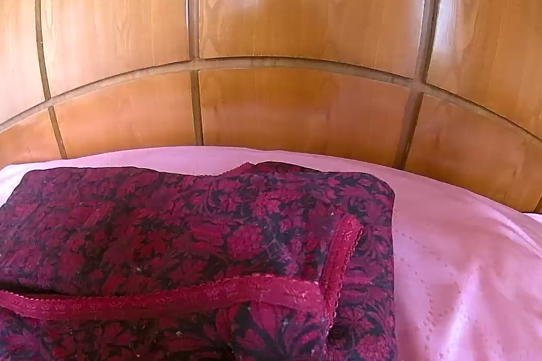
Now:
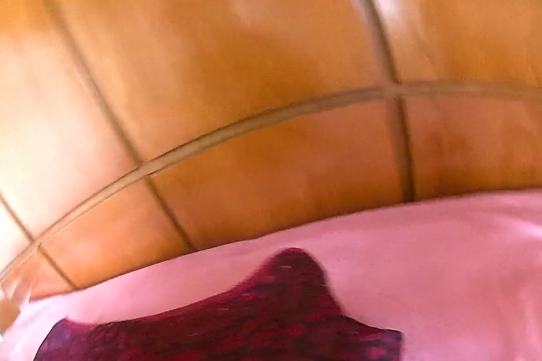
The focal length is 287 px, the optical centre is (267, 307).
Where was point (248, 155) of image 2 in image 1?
[287, 85]
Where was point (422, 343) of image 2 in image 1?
[404, 230]
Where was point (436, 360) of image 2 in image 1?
[415, 241]
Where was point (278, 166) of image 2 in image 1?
[306, 103]
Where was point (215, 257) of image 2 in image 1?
[224, 152]
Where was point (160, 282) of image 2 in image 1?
[165, 157]
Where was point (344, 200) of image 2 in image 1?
[346, 150]
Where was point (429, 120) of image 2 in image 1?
[437, 119]
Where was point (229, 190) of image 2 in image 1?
[258, 107]
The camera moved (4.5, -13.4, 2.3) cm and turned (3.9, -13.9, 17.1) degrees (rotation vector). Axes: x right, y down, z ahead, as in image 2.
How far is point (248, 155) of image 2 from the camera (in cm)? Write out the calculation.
In image 1: (287, 85)
Lens distortion: too large to triangulate
Estimated depth: about 36.9 cm
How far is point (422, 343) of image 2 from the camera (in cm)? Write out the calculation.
In image 1: (404, 230)
Lens distortion: too large to triangulate
Estimated depth: about 20.1 cm
